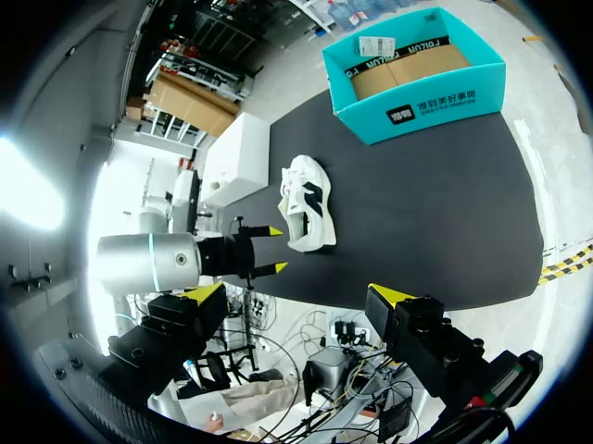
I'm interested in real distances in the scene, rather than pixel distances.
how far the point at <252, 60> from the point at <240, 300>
4.982m

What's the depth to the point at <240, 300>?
1.976m

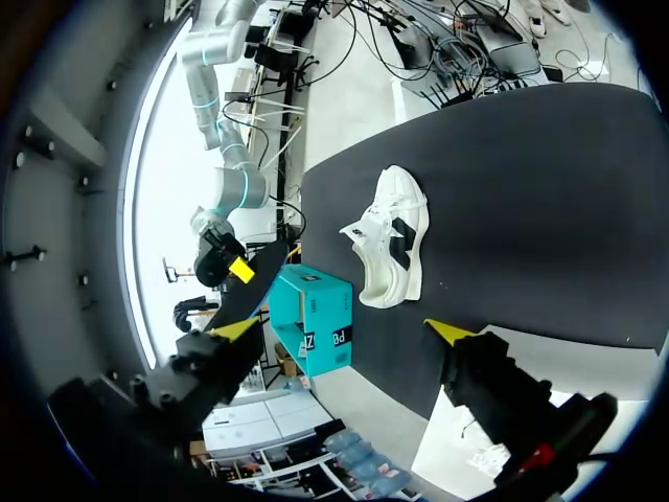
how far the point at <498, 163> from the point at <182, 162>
3.564m

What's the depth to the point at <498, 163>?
0.273m

